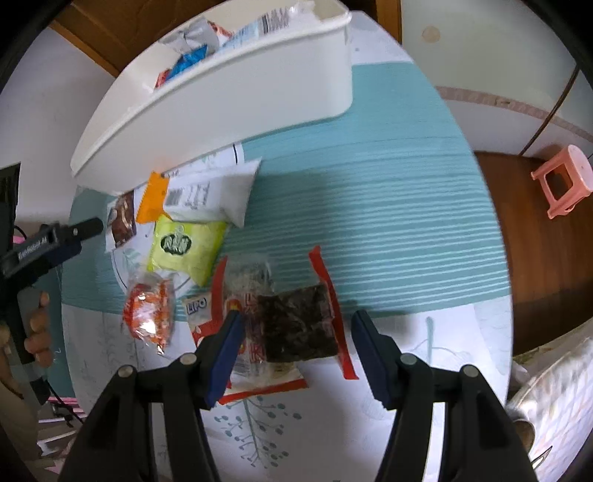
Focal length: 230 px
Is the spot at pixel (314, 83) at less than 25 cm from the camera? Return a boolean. true
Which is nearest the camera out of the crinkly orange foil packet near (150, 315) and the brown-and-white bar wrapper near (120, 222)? The closer one is the crinkly orange foil packet.
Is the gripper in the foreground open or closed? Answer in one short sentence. The gripper is open.
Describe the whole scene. A black gripper reaches over a table with a teal and white cover, where several packaged snacks are lying. A white plastic bin holding more packets sits at the far side of the table. A pink stool stands on the brown floor to the right.
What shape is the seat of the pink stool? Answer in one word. Round
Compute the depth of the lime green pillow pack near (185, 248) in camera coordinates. I'd estimate 15.0 cm.
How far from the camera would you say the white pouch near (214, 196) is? About 14.8 cm from the camera.
